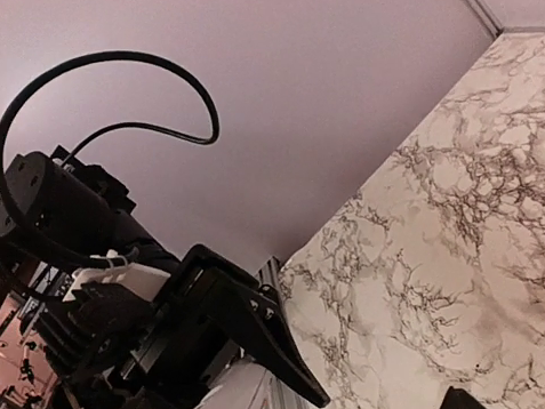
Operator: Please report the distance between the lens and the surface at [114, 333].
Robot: 14.4 cm
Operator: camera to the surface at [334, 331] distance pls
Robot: 53.6 cm
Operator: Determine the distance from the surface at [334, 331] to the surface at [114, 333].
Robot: 44.0 cm
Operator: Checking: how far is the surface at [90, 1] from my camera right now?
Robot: 65.1 cm
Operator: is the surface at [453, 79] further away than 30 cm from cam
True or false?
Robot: true
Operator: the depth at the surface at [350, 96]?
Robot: 77.3 cm
